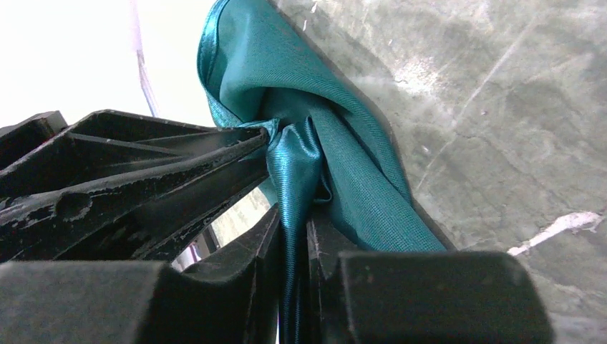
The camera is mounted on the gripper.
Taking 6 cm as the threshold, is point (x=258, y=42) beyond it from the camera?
Yes
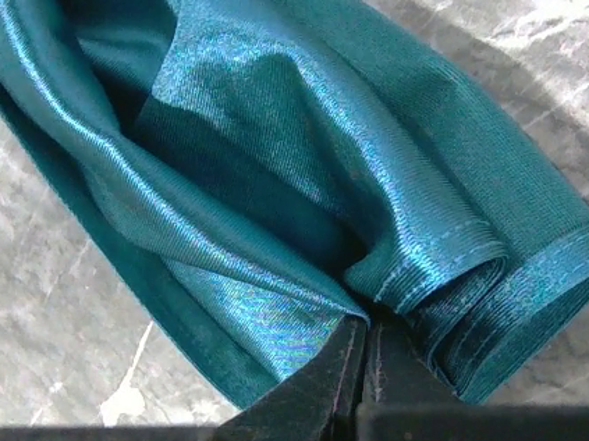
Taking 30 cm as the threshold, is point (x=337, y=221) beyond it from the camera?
No
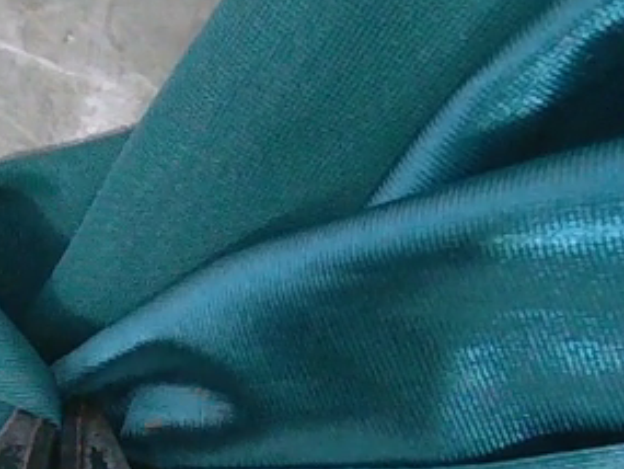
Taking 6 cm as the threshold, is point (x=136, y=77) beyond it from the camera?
Yes
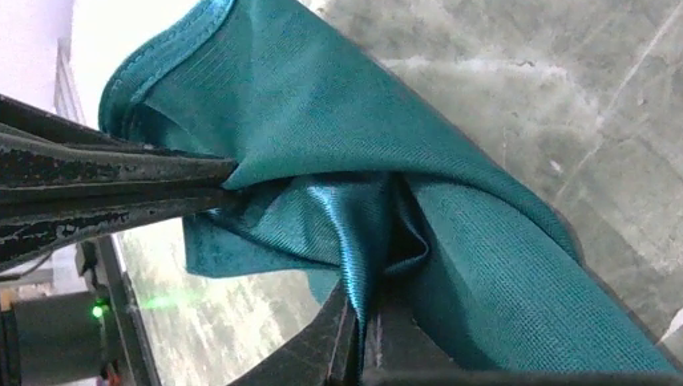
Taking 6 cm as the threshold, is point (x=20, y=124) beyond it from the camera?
Yes
